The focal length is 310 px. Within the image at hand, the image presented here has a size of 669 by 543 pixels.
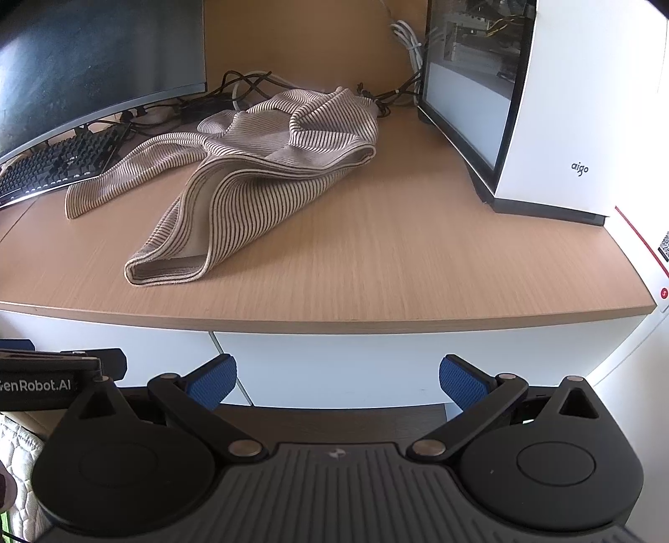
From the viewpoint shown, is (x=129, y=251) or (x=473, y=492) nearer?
(x=473, y=492)

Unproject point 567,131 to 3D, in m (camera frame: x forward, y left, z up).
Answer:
(0.221, -0.226, 0.150)

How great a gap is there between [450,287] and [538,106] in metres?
0.190

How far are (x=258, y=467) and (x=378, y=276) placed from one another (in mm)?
198

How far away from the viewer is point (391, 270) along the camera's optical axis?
0.244m

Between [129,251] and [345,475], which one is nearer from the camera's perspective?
[345,475]

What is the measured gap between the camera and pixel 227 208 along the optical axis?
0.733ft

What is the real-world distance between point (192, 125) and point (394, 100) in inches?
15.76

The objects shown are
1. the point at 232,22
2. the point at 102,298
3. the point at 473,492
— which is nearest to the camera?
the point at 473,492

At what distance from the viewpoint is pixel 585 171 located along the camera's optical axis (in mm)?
252

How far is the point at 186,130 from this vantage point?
1.572ft

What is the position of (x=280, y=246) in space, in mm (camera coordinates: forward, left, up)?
(258, 47, 31)

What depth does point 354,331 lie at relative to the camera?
0.216 metres

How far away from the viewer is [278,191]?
0.831 feet

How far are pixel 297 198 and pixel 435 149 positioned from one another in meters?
0.264

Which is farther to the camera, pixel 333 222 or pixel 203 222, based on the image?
pixel 333 222

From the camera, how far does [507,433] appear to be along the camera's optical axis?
0.056 metres

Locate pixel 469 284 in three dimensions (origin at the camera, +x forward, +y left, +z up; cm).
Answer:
(23.6, -10.5, 0.0)

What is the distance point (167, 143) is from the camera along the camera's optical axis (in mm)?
347

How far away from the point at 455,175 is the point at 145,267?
1.172 feet

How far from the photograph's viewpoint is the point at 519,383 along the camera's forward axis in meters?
0.081

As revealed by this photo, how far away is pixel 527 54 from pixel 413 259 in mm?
212

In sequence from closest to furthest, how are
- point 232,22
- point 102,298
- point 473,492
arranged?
1. point 473,492
2. point 102,298
3. point 232,22
